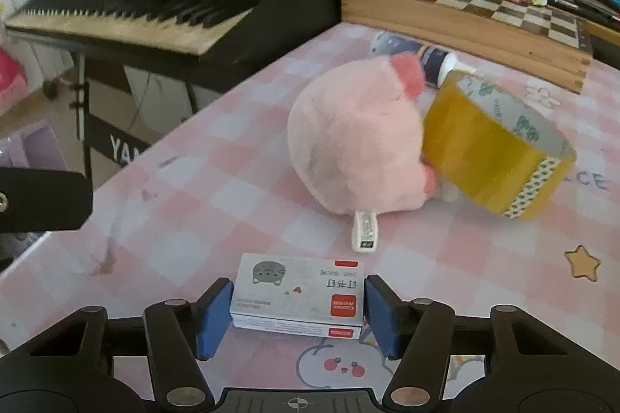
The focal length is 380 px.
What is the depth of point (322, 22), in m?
0.40
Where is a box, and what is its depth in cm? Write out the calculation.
Location: (285, 295)
Edges: (295, 333), (300, 257)
Size in pixels = sqrt((300 - 295)**2 + (333 - 257)**2) = 76 px
True size ~ 2.8 cm
Depth = focal length * true size / size in pixels = 380 * 2.8 / 76 = 14.0 cm
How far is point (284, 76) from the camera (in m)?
0.33
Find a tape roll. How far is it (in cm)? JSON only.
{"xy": [496, 147], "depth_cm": 16.5}
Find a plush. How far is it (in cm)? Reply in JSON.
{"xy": [353, 126], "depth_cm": 16.5}
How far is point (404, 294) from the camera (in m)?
0.17
